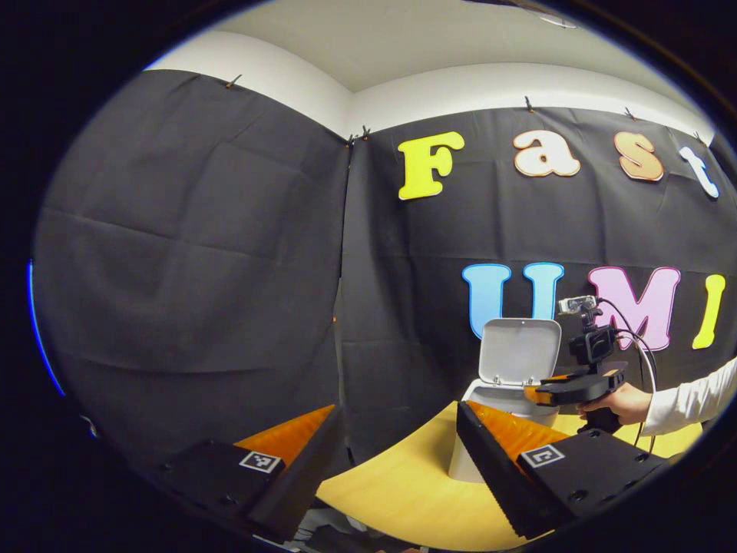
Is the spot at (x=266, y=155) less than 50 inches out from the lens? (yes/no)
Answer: Yes
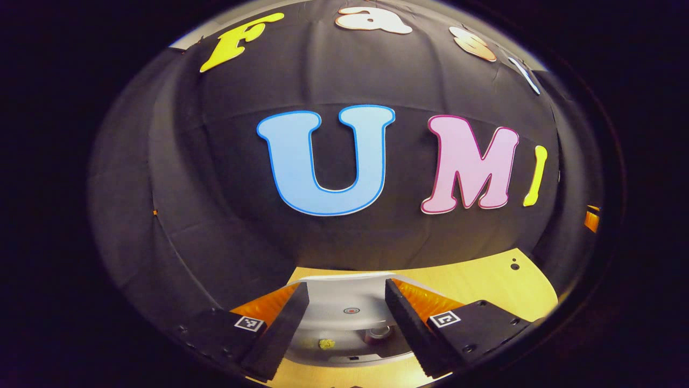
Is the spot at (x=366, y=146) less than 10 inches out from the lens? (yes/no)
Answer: No
